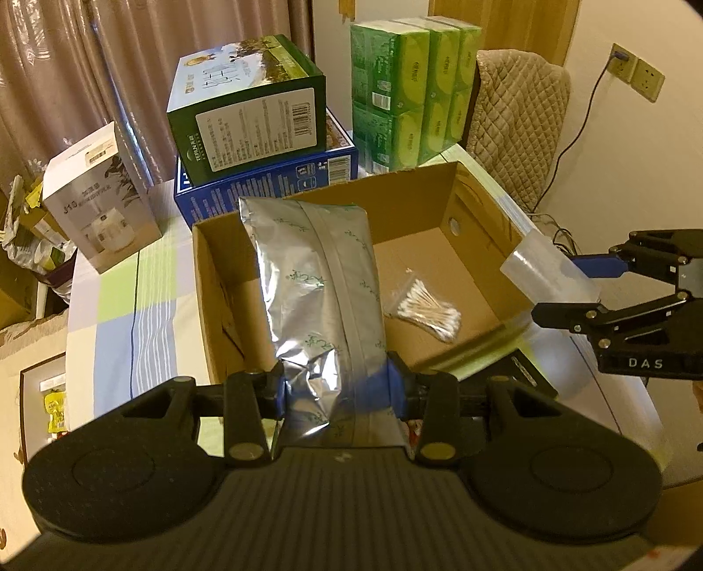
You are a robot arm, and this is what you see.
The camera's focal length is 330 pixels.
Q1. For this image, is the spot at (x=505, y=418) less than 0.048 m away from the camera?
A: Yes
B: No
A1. B

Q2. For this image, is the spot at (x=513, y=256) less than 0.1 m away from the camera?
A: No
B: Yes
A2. A

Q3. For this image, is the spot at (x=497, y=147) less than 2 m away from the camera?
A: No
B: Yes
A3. B

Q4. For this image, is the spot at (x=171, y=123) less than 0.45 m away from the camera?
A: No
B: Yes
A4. B

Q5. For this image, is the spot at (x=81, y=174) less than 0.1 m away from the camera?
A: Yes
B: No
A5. B

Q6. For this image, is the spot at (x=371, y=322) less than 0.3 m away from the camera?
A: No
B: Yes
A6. B

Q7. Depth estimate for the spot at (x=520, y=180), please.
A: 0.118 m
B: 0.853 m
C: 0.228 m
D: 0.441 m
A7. B

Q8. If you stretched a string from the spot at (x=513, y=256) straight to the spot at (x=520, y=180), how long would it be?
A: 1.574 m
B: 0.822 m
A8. B

